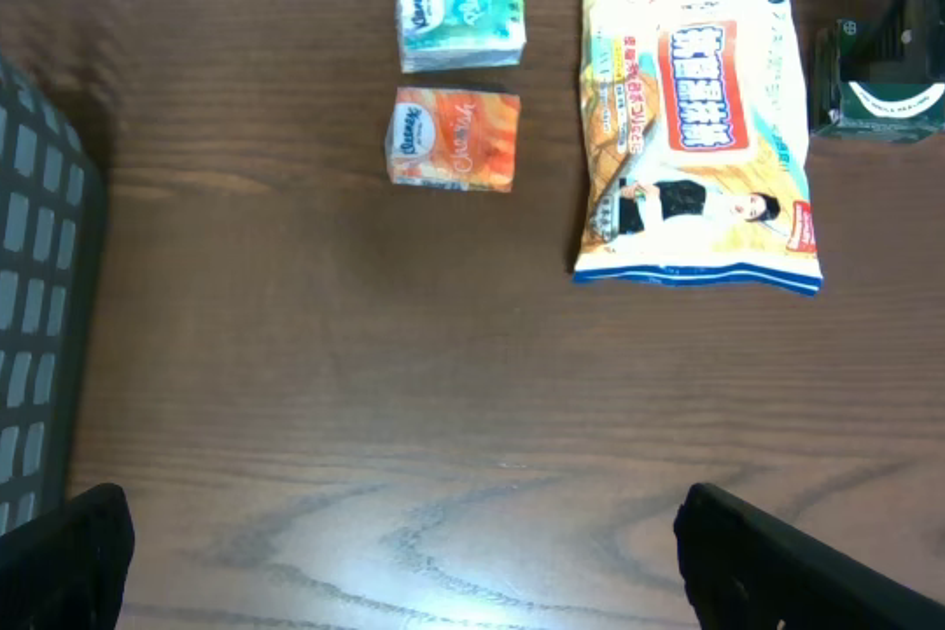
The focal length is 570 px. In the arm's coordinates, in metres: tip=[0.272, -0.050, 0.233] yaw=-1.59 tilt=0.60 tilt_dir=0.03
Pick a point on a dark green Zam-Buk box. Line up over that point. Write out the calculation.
Dark green Zam-Buk box: at (886, 112)
Going straight down, the gripper lands at: (407, 431)
Gap right in the image ≈ 0.268 m
Gap up in the image ≈ 0.182 m
Image right, in the arm's axes = (cos(yaw), sin(yaw)) = (cos(-1.59), sin(-1.59)) = (-0.019, -1.000)
Image up, in the arm's axes = (-sin(yaw), cos(yaw)) = (1.000, -0.019)
Move = gap right × image right + gap up × image up = 0.268 × (-0.019, -1.000) + 0.182 × (1.000, -0.019) = (0.177, -0.271) m
Goal = tip + move = (0.272, -0.050) + (0.177, -0.271) = (0.449, -0.321) m
Length of the move = √(0.177² + (-0.271)²) = 0.324 m
Lined up before moving (within 0.02 m)? 0.324 ≥ 0.02, so no
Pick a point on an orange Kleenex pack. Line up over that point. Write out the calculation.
Orange Kleenex pack: at (454, 125)
Going straight down, the gripper lands at: (407, 431)
Gap right in the image ≈ 0.025 m
Gap up in the image ≈ 0.175 m
Image right, in the arm's axes = (cos(yaw), sin(yaw)) = (cos(-1.59), sin(-1.59)) = (-0.019, -1.000)
Image up, in the arm's axes = (-sin(yaw), cos(yaw)) = (1.000, -0.019)
Move = gap right × image right + gap up × image up = 0.025 × (-0.019, -1.000) + 0.175 × (1.000, -0.019) = (0.175, -0.028) m
Goal = tip + move = (0.272, -0.050) + (0.175, -0.028) = (0.447, -0.078) m
Length of the move = √(0.175² + (-0.028)²) = 0.177 m
Lined up before moving (within 0.02 m)? 0.177 ≥ 0.02, so no
